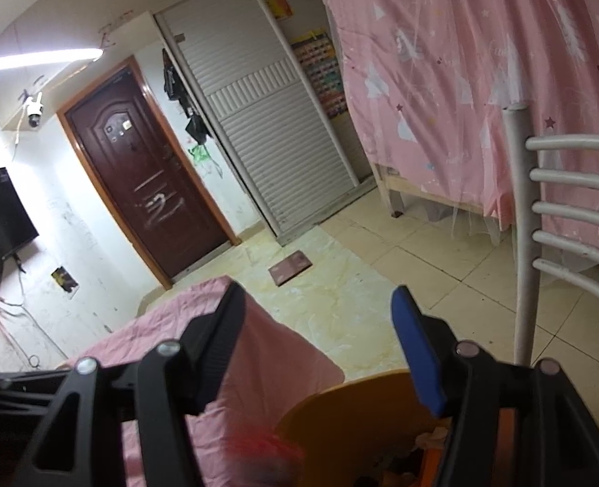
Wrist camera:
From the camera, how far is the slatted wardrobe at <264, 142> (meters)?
1.993 m
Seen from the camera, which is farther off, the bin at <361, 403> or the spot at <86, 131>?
the spot at <86, 131>
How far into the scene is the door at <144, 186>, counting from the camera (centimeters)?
247.0 cm
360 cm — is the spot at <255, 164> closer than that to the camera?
yes
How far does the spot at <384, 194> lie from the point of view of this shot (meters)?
1.762 m
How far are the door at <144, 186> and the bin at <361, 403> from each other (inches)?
107.3 in
